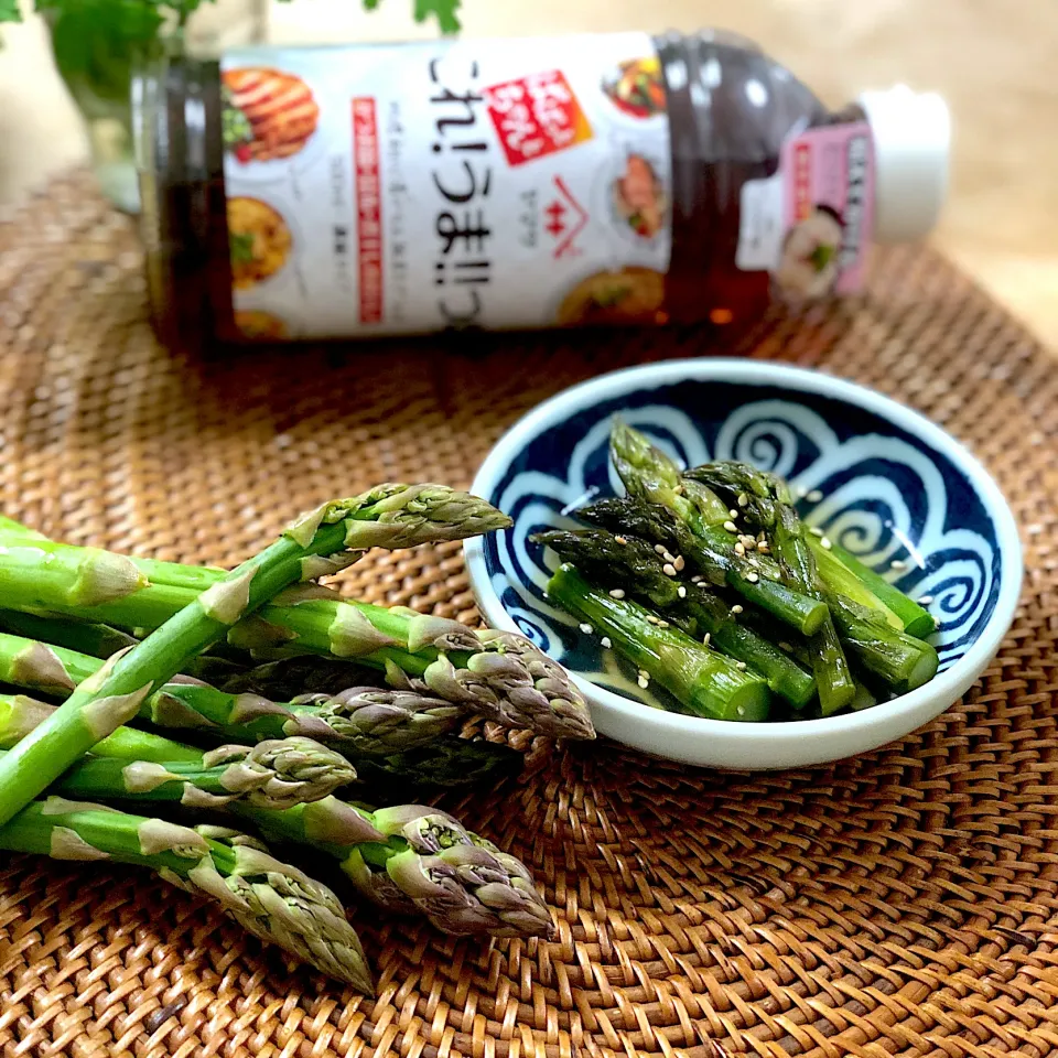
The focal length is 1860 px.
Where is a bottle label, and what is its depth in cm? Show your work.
Position in the image: (446, 185)
Edge pixels: (228, 195), (668, 175)
Apparent size = √((668 - 228)² + (195 - 175)²) = 440 px
Physical size ≈ 9.9 cm
Depth = focal length · physical size / apparent size = 1860 · 9.9 / 440 = 41.9 cm
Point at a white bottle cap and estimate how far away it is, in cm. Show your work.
Position in the image: (907, 161)
Edge pixels: (906, 85), (907, 241)
Apparent size = √((907 - 906)² + (241 - 85)²) = 156 px
Physical size ≈ 3.6 cm
Depth = focal length · physical size / apparent size = 1860 · 3.6 / 156 = 42.9 cm
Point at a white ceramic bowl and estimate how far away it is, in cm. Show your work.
Position in the image: (813, 452)
Edge pixels: (474, 492), (1021, 562)
Apparent size = √((1021 - 474)² + (562 - 492)²) = 551 px
Physical size ≈ 11.6 cm
Depth = focal length · physical size / apparent size = 1860 · 11.6 / 551 = 39.2 cm
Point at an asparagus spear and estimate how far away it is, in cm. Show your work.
Position in the image: (418, 865)
Edge pixels: (235, 806), (550, 916)
Apparent size = √((550 - 235)² + (916 - 806)²) = 334 px
Physical size ≈ 5.8 cm
Depth = focal length · physical size / apparent size = 1860 · 5.8 / 334 = 32.3 cm
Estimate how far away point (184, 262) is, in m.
0.420
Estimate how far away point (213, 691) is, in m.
0.337
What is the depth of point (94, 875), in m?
0.337
